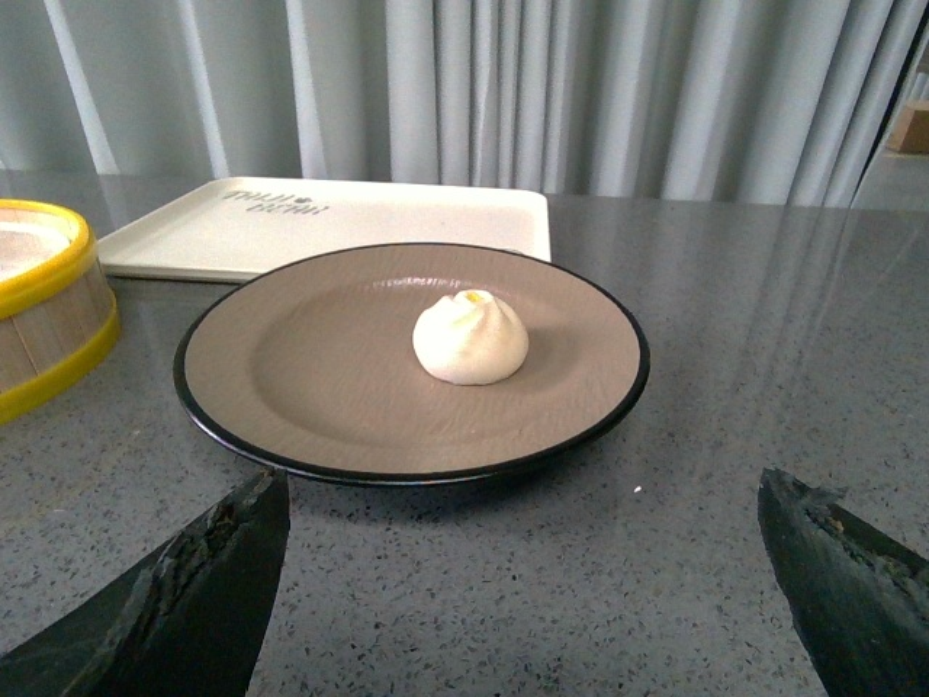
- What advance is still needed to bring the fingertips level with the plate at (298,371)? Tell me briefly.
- 6.8 in ahead.
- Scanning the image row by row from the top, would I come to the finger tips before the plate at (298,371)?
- No.
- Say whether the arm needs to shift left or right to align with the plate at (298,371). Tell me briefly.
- For the plate at (298,371), it's left.
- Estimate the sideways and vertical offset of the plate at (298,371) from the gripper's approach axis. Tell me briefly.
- You'd move 3.7 in to the left and 3.3 in down.
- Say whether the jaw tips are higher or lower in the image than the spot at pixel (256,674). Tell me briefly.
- In the image, the jaw tips appear higher than the spot at pixel (256,674).
